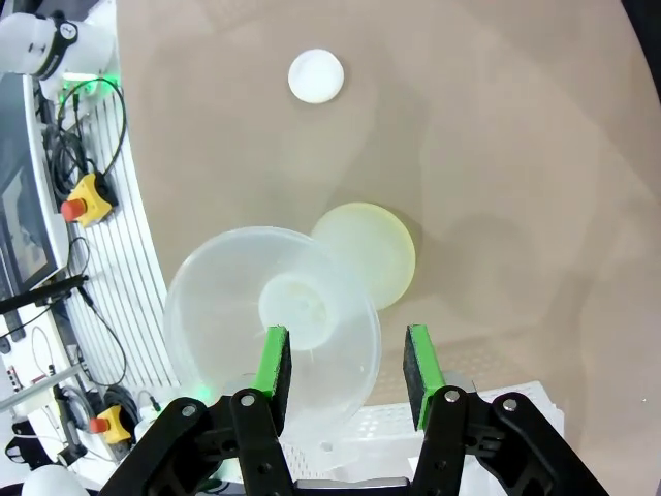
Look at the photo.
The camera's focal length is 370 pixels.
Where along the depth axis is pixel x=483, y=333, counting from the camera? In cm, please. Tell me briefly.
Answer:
33.7cm.
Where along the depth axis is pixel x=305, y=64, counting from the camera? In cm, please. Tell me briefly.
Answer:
33.5cm.
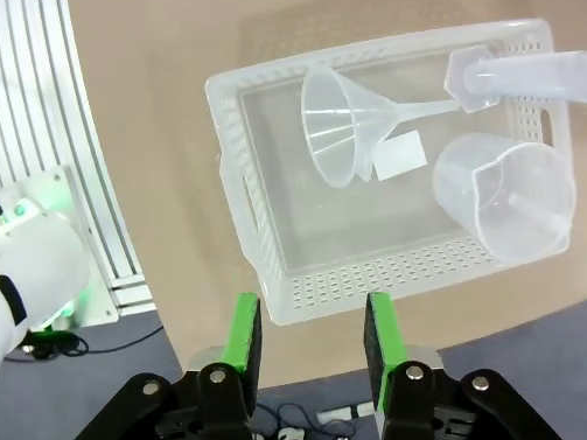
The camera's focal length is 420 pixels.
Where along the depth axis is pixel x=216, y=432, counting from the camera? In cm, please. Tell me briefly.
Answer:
8.3cm.
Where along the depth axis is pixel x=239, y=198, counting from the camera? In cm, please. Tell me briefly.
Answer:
32.8cm.
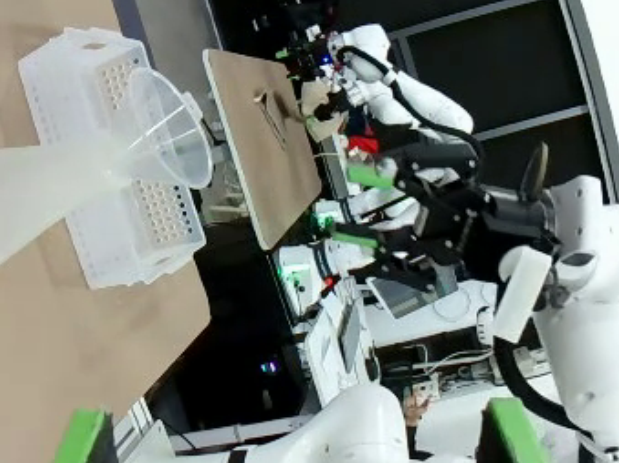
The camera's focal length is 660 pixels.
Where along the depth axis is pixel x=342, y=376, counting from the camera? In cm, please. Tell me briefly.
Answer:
218.4cm.
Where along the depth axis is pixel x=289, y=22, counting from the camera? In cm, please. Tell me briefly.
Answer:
397.5cm.
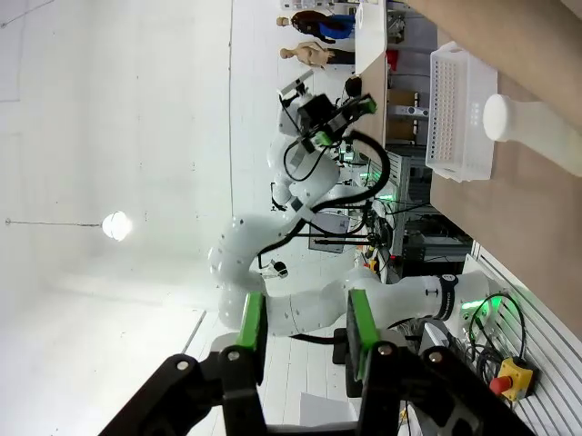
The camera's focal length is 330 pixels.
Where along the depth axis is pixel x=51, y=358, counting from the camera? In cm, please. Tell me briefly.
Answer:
231.9cm.
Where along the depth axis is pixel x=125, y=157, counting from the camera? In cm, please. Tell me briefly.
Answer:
414.4cm.
